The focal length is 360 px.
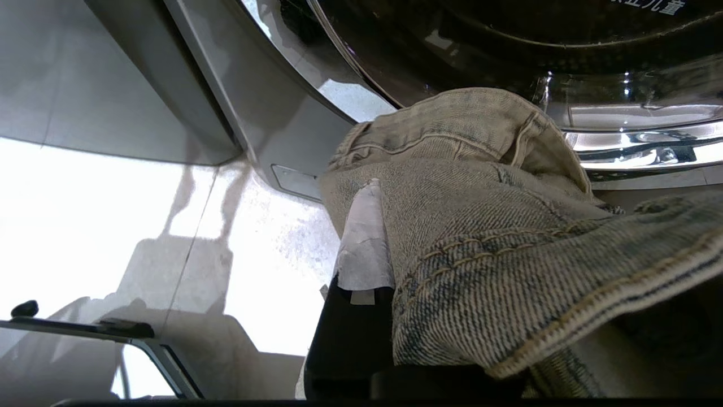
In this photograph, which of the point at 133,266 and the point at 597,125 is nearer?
the point at 597,125

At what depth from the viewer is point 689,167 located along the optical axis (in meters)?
0.327

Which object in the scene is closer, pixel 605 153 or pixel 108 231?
pixel 605 153

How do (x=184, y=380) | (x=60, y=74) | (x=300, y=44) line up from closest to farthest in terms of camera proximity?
(x=300, y=44)
(x=60, y=74)
(x=184, y=380)

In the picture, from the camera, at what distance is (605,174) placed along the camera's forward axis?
1.168 ft

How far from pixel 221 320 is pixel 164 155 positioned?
0.316 m

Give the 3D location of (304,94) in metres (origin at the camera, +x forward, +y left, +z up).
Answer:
(0.359, 0.058, 0.107)

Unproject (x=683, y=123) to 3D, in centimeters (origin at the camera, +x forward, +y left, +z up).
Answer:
(30.5, -26.3, 6.7)

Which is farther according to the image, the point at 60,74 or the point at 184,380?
the point at 184,380

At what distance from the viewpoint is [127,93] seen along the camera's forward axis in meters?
0.488

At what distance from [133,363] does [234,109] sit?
17.77 inches

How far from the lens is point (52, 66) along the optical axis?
1.448 ft

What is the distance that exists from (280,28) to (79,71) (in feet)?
1.074

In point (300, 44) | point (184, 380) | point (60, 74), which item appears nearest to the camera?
point (300, 44)

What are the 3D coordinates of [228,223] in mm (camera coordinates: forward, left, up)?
(691, 253, -34)

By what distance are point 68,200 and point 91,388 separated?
335mm

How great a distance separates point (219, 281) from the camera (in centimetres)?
65.7

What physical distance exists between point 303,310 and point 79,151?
52.4 cm

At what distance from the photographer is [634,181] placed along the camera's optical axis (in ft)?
1.198

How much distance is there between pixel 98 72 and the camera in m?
0.448

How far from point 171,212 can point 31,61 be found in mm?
314

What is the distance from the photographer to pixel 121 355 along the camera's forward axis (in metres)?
0.593

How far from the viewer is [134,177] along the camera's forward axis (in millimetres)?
704
